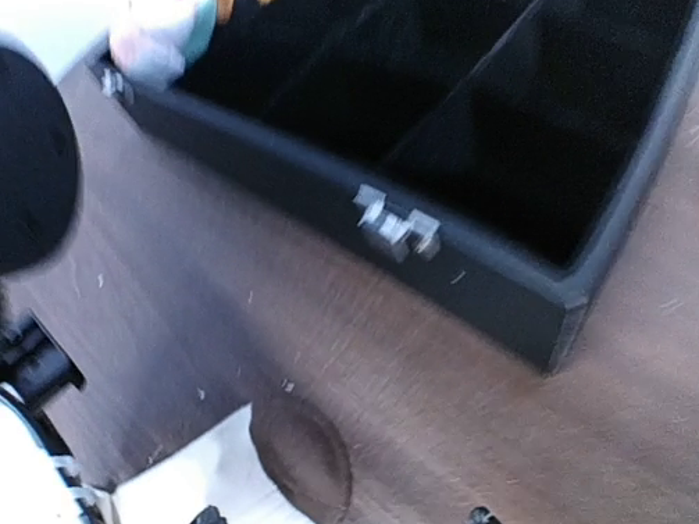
Input: Estimate how far the spot at pixel [512, 434] lies from the spot at pixel [271, 270] in the physical scene.
Options: 147 mm | 98 mm
Output: 147 mm
Input: Estimate how far the spot at pixel [263, 196] lies from the spot at pixel [352, 252] in the physical scene.
Options: 31 mm | 45 mm | 95 mm | 66 mm
Output: 66 mm
Input: Estimate how far the spot at pixel [345, 300] lies from the spot at pixel [22, 489] in the physical scene.
Options: 72 mm | 47 mm | 108 mm | 163 mm
Output: 163 mm
Input: how about the spot at pixel [271, 270], is it farther than 300 mm from the camera
Options: Yes | No
Output: No
Input: How far is the spot at pixel [352, 252] from me, looking through this camera?
Options: 154 mm | 237 mm
Output: 237 mm
Input: Looking at this photo, what's the depth of the spot at pixel [25, 328]?
Options: 116 mm | 263 mm | 396 mm | 175 mm
Output: 175 mm
